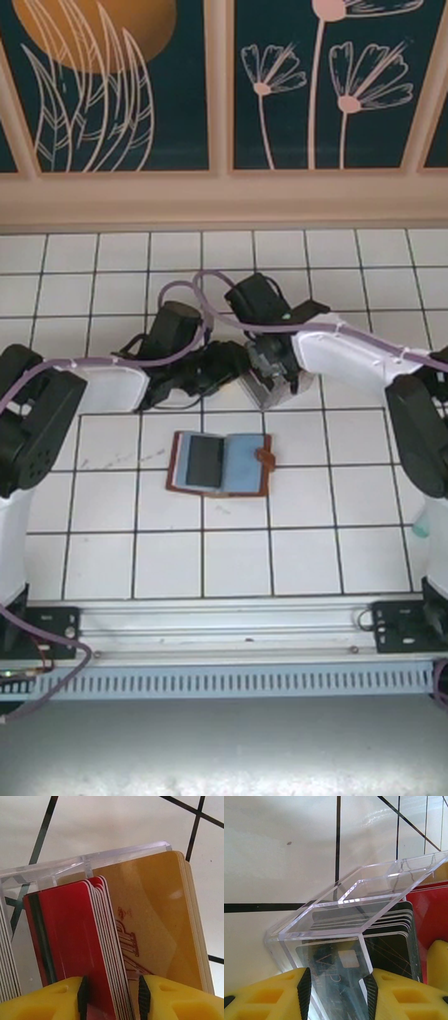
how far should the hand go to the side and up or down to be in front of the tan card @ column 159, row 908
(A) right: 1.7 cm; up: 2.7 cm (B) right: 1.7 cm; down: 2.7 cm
A
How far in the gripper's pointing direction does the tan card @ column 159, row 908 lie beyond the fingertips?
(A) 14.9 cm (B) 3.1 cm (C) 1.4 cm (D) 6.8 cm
C
